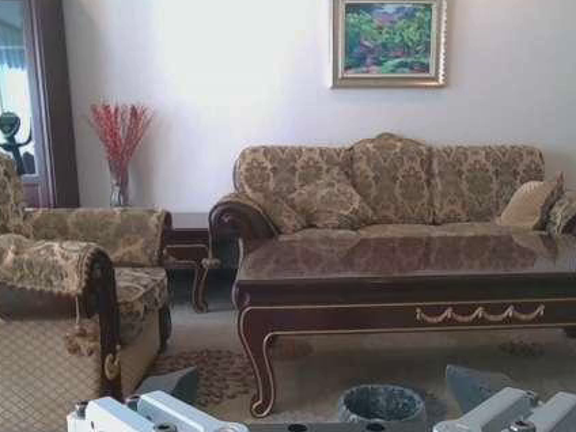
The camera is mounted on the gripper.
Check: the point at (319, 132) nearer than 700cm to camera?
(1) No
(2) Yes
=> (2)
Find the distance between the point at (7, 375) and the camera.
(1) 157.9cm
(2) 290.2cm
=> (1)
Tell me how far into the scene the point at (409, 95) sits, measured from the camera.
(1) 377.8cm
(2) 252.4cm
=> (1)
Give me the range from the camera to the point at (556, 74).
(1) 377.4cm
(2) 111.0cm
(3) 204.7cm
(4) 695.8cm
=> (1)
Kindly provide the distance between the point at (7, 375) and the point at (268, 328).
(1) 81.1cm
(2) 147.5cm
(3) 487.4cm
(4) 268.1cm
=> (1)
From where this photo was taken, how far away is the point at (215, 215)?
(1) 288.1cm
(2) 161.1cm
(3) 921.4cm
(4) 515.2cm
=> (1)
